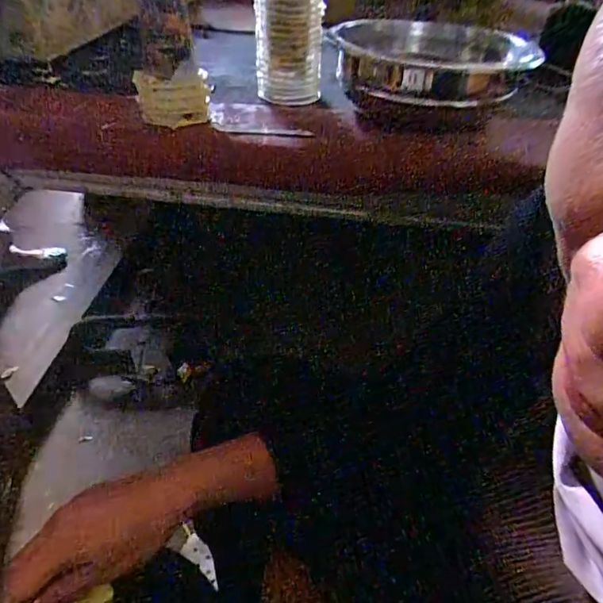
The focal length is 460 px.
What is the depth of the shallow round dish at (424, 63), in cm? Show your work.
Edge pixels: (330, 38), (545, 55)
Real span ~ 24.5 cm
Span in the image = sqrt((545 - 330)**2 + (55 - 38)**2) = 216 px
Depth = focal length * real span / span in the image = 460 * 24.5 / 216 = 52.2 cm
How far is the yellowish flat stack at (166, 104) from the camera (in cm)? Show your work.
Edge pixels: (137, 100), (209, 100)
Real span ~ 7.6 cm
Span in the image = 209 - 137 = 72 px
Depth = focal length * real span / span in the image = 460 * 7.6 / 72 = 48.6 cm
